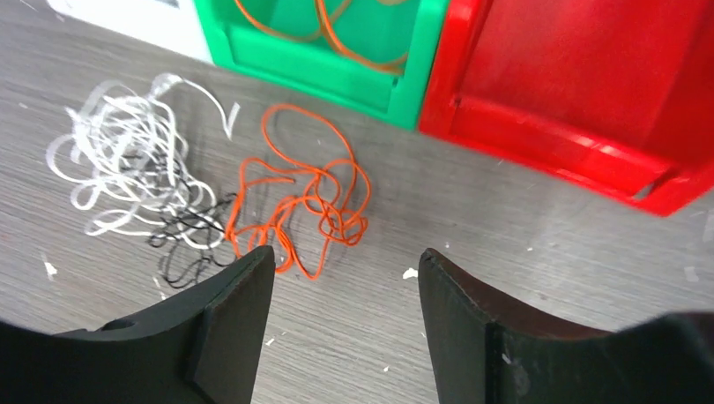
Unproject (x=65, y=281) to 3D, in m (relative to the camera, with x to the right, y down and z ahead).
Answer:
(-0.227, 0.062, 0.289)

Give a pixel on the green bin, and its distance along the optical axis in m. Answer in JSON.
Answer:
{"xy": [335, 78], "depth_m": 0.190}

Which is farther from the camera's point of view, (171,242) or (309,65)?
(171,242)

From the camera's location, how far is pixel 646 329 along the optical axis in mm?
40

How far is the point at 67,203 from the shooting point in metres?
0.284

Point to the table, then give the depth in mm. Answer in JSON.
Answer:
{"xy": [546, 286], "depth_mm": 211}

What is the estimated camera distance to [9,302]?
0.997ft

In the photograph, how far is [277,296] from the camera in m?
0.249

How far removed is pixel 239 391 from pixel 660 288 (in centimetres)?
21.4

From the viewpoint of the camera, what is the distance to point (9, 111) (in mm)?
291

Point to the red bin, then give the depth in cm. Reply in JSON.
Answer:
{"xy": [556, 144], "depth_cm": 16.8}

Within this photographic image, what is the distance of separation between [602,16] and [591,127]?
5.6 cm

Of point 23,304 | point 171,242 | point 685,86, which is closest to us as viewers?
point 685,86

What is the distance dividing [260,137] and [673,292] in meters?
0.248

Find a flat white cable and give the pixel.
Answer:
(124, 156)

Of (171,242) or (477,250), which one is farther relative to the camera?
(171,242)

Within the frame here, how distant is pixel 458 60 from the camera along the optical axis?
15.4cm

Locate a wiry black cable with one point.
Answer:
(197,220)

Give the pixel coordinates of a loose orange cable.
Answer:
(301, 206)

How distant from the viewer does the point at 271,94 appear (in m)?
0.242

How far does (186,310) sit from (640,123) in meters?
0.223

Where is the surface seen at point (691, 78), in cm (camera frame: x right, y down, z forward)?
(15.3, -5.7, 17.7)

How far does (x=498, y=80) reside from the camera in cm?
21.0
